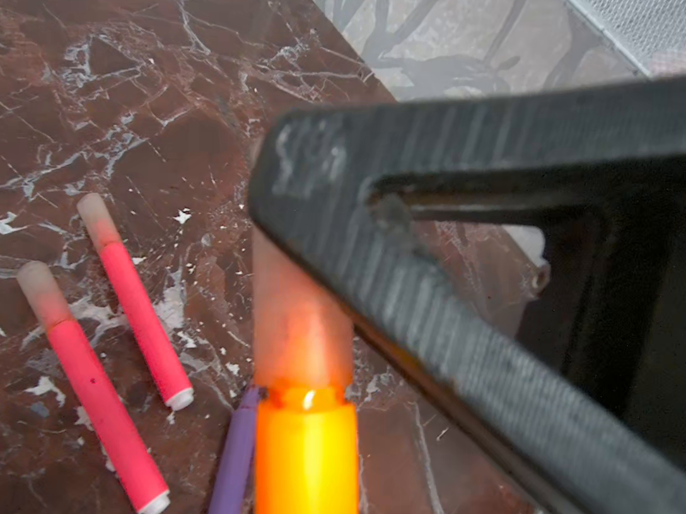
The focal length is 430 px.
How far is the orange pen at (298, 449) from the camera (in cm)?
6.0
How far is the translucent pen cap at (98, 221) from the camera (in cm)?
26.8
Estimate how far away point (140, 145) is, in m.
0.319
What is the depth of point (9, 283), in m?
0.223
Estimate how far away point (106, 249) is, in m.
0.248
